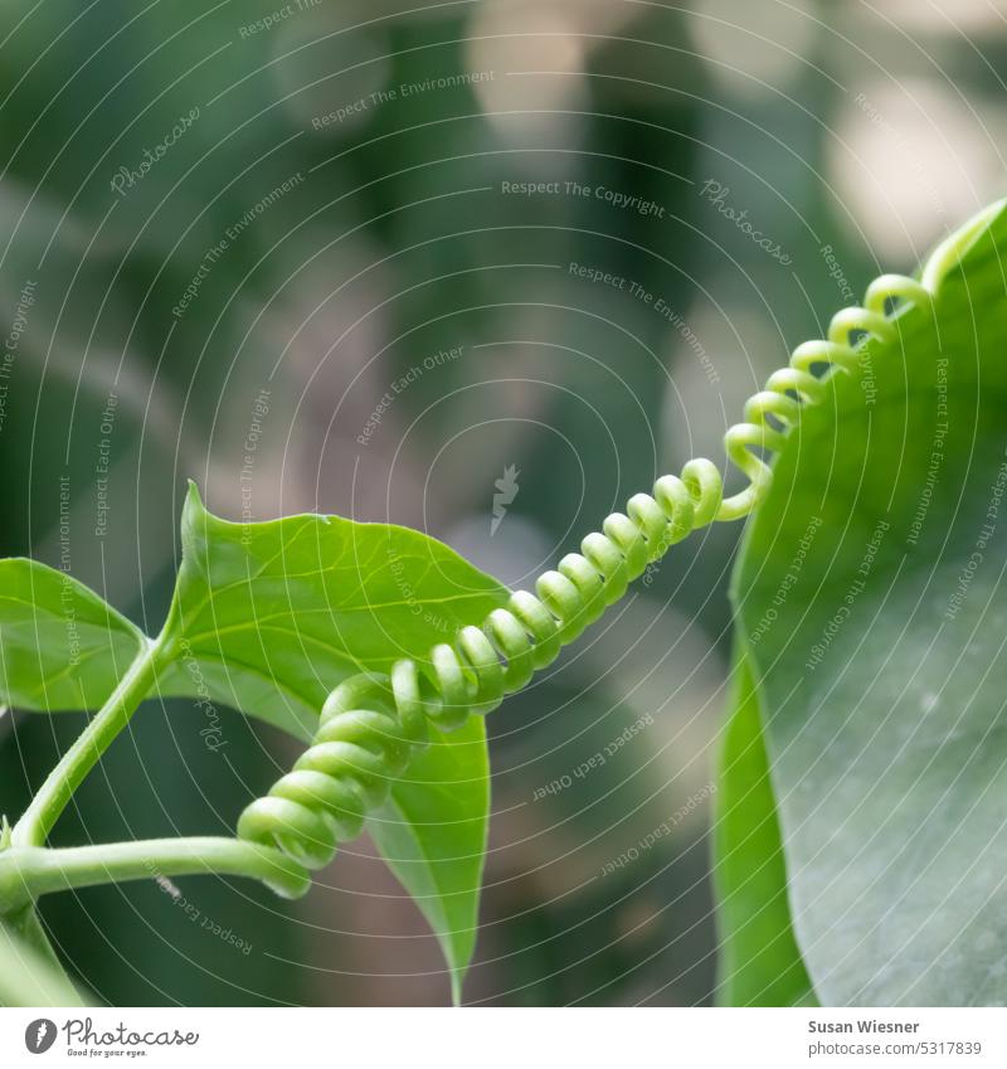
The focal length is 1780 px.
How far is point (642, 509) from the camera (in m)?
0.127
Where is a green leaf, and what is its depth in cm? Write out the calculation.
Position in the image: (330, 635)
Edge pixels: (194, 487), (473, 944)
Apparent size = sqrt((473 - 194)^2 + (944 - 487)^2) = 535 px
True size ≈ 3.7 cm
Distance from the camera = focal length * true size / apparent size = 1780 * 3.7 / 535 = 12.3 cm
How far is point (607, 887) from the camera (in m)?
0.173
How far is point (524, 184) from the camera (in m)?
0.176
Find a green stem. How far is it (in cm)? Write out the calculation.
Position in the image: (90, 747)
Edge pixels: (16, 845), (165, 644)
Apparent size = sqrt((165 - 16)^2 + (845 - 644)^2) = 250 px
True size ≈ 1.6 cm
Distance from the camera = focal length * true size / apparent size = 1780 * 1.6 / 250 = 11.4 cm
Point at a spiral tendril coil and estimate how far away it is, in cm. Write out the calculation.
Position in the image: (545, 615)
Edge pixels: (253, 841), (943, 257)
Apparent size = sqrt((943 - 253)^2 + (841 - 257)^2) = 904 px
True size ≈ 6.2 cm
Distance from the camera = focal length * true size / apparent size = 1780 * 6.2 / 904 = 12.2 cm
